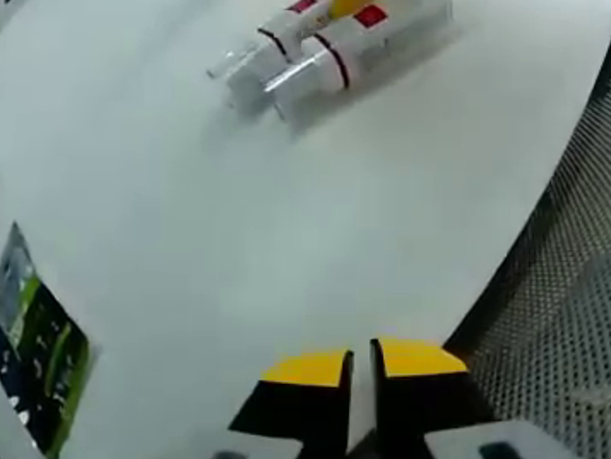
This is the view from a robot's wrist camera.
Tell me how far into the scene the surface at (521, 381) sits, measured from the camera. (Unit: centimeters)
12.1 cm from the camera.

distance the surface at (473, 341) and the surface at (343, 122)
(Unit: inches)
~5.0 in

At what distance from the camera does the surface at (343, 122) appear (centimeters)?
About 18.5 cm.

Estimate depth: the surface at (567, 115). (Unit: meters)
Its depth is about 0.148 m.

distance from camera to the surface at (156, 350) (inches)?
6.8 in, roughly.

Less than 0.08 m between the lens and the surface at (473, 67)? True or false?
False.

